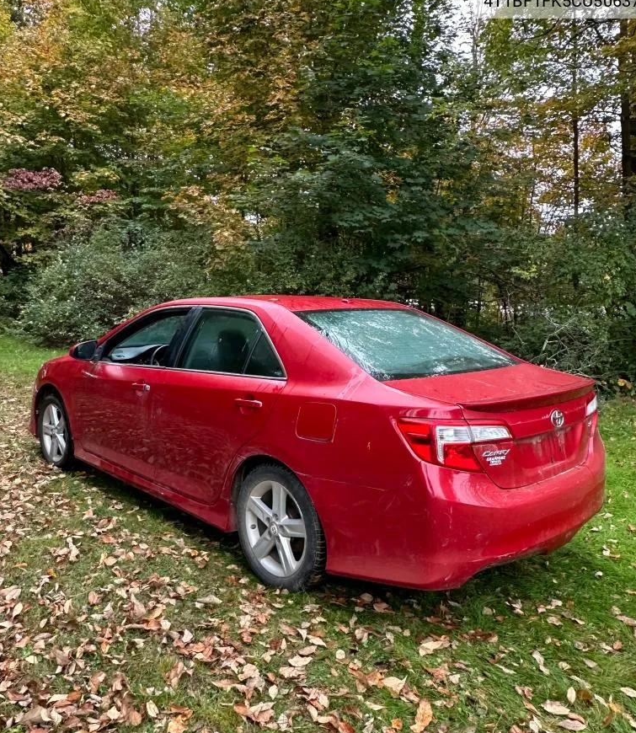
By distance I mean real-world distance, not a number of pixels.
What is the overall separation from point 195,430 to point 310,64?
7.61 metres

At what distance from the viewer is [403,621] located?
2901 mm

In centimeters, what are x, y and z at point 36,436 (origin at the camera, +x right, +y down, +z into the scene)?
(-258, 65, 547)

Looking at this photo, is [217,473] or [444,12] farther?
[444,12]

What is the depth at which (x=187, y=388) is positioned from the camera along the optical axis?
3616 millimetres

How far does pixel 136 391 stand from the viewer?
13.2ft

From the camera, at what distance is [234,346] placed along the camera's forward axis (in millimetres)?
3526

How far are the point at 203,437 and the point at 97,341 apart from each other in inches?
69.3

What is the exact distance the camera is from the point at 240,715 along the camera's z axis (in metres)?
2.29

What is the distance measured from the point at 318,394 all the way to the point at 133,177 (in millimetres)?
15639

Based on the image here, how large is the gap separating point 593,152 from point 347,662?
12.4 meters

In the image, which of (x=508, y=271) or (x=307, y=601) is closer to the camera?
(x=307, y=601)

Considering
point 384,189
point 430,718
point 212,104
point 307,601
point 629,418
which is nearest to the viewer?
point 430,718

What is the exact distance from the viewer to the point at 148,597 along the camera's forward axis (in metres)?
3.12

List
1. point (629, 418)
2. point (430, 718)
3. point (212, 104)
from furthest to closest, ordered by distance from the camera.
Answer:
point (212, 104)
point (629, 418)
point (430, 718)

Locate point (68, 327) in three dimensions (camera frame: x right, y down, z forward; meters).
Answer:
(-5.26, -0.82, 12.62)

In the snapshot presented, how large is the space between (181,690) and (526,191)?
9.53 metres

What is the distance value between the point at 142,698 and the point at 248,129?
375 inches

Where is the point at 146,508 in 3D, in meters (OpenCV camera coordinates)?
(-1.25, 1.04, 4.34)

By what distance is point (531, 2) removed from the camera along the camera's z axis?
33.7 ft

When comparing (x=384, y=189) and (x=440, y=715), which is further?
(x=384, y=189)

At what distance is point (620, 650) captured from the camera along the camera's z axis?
2.73 meters

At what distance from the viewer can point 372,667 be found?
8.48 feet
